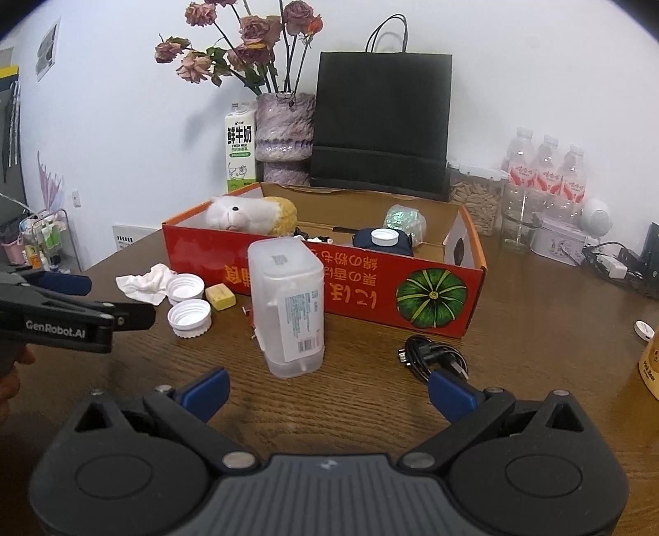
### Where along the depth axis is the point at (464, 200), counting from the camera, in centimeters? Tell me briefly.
The point at (464, 200) has a depth from the camera of 49.6 cm.

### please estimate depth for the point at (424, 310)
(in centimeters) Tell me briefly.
In camera coordinates, the point at (424, 310) has a depth of 25.3 cm.

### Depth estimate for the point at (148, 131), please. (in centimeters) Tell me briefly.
The range from the camera to the point at (148, 131) is 78.2 cm.

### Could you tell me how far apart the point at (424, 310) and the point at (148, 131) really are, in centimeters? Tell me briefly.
The Euclidean distance from the point at (424, 310) to the point at (148, 131) measures 103.9 cm.

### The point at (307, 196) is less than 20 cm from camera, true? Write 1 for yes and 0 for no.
0

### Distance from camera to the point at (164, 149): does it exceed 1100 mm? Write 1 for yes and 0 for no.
0

